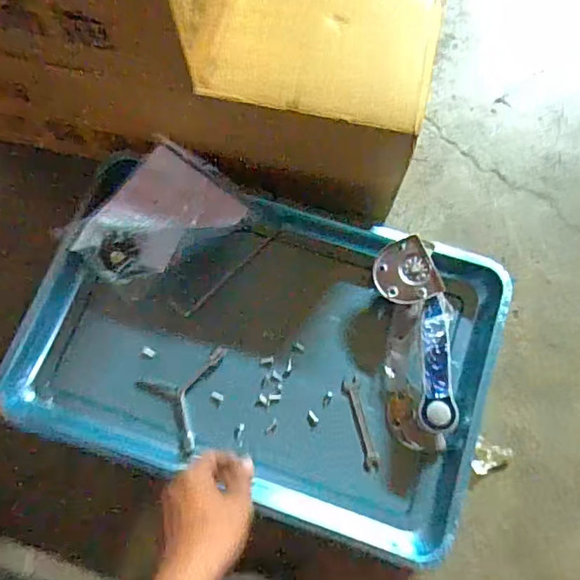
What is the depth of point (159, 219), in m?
0.670
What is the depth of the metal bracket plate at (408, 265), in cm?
68.0
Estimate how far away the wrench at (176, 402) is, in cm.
68.8
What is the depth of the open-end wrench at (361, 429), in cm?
68.7
